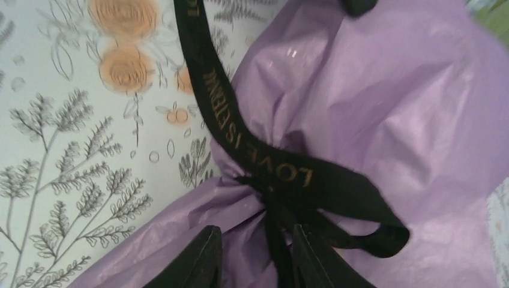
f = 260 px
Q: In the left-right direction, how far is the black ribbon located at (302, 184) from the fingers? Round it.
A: Roughly 2 cm right.
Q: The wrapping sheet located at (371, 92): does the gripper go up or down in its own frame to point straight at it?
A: You'd move up.
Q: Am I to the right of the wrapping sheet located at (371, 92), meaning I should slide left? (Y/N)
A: N.
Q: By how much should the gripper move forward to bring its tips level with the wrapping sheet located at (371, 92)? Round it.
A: Approximately 6 cm.
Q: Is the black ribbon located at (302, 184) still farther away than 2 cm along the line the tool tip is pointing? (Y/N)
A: Y.
